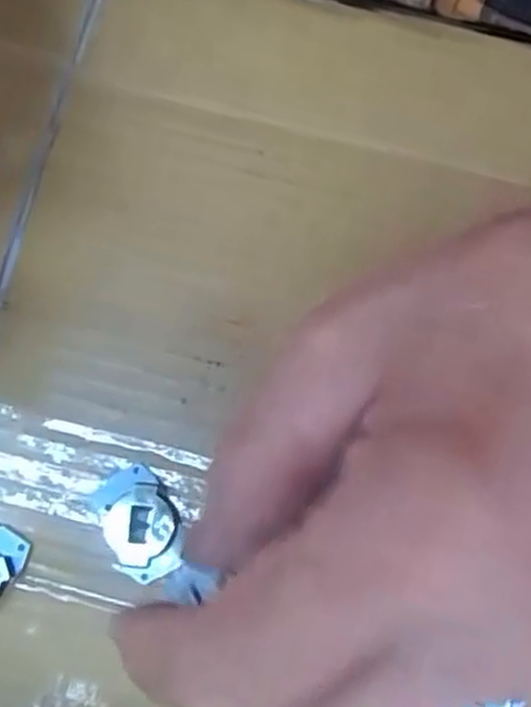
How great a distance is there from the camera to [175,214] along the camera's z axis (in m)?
0.22

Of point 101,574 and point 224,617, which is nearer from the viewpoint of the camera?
point 224,617

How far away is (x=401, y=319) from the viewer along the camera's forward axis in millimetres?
133

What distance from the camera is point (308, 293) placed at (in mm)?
208

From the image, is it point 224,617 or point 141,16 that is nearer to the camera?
point 224,617

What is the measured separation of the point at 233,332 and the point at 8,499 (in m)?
0.08

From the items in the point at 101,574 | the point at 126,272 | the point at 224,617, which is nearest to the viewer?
the point at 224,617

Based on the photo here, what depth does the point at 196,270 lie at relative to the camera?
219 mm

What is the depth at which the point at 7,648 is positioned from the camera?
0.20m

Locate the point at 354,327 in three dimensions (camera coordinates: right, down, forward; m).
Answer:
(0.017, -0.005, 0.139)

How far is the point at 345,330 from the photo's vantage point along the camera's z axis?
5.50 inches

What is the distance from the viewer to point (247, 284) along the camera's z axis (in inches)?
8.43

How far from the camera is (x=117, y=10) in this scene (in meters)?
0.24

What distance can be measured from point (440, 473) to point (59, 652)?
0.14 metres

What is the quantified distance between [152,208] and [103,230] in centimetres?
1.5

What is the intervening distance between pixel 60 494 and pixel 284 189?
106mm

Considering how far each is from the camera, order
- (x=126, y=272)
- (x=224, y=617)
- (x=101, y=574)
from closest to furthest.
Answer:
(x=224, y=617) → (x=101, y=574) → (x=126, y=272)

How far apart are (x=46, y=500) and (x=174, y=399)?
0.04 metres

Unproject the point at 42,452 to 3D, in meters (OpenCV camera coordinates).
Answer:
(-0.060, 0.027, 0.212)

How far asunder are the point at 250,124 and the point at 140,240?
0.05 meters

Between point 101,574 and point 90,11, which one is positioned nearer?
point 101,574

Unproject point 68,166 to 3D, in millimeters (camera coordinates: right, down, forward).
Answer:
(-57, -54, 228)

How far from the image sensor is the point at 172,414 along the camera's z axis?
8.28 inches
